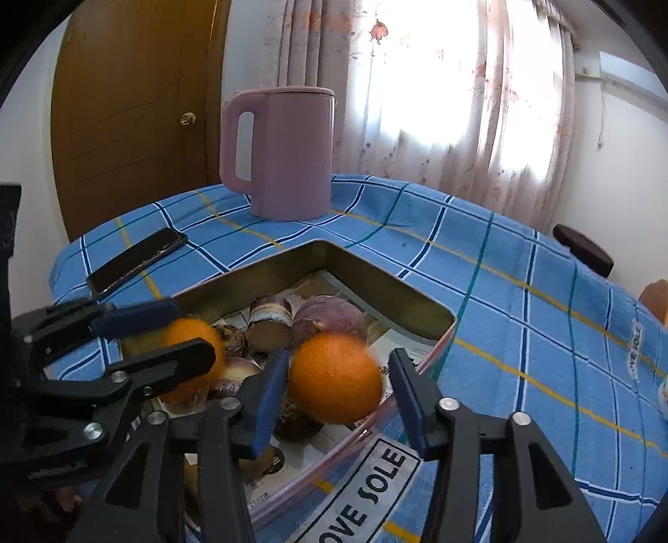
What's the camera depth reading for pixel (437,205), in inches? Round it.
Roughly 14 inches.
which one closer to camera, pixel (200,115) or pixel (487,392)?
Pixel (487,392).
Distance between pixel (445,120) and pixel (379,199) please
(Unit: inches) Round it.
Roughly 39 inches.
How far back from the lens is pixel (379,199), in inches? Round it.
Roughly 16 inches.
Pixel (128,369) vs pixel (445,120): is the first one nearer the camera? Yes or no?
Yes.
Under 48 inches from the camera, pixel (201,162)? Yes or no?
Yes.
How far from pixel (201,162) is pixel (200,115), in inches? Round it.
Roughly 8 inches.
